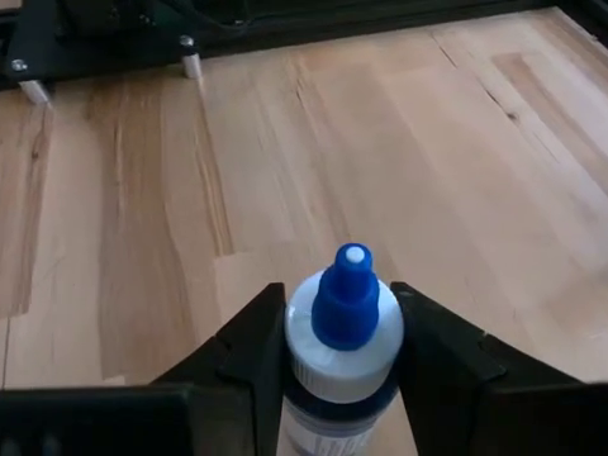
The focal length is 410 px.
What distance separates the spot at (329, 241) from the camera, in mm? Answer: Depth: 217mm.
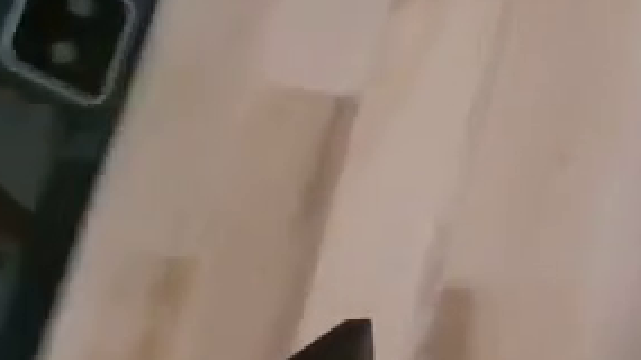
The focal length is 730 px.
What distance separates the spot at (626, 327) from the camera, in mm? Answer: Depth: 212mm.
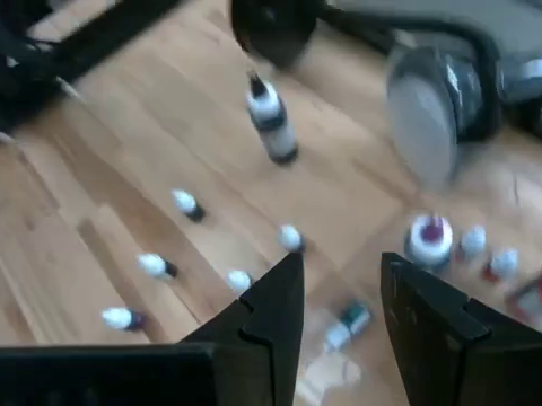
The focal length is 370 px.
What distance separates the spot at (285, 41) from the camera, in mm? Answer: Depth: 430mm.
